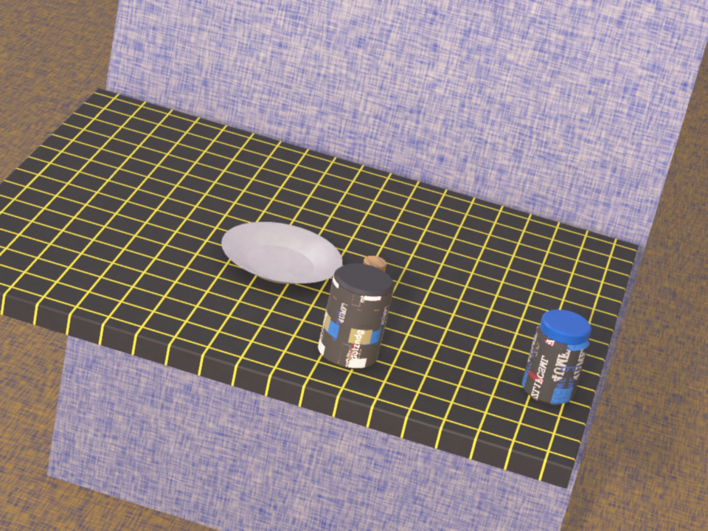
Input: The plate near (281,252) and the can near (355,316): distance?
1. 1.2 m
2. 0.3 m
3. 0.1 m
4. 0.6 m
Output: 2
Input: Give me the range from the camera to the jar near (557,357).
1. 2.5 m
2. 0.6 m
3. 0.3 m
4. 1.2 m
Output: 1
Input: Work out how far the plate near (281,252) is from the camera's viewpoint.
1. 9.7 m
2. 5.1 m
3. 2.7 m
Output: 3
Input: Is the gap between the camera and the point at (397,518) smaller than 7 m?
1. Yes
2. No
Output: 1
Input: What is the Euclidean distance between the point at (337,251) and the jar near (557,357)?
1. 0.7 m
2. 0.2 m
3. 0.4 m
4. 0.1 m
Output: 3
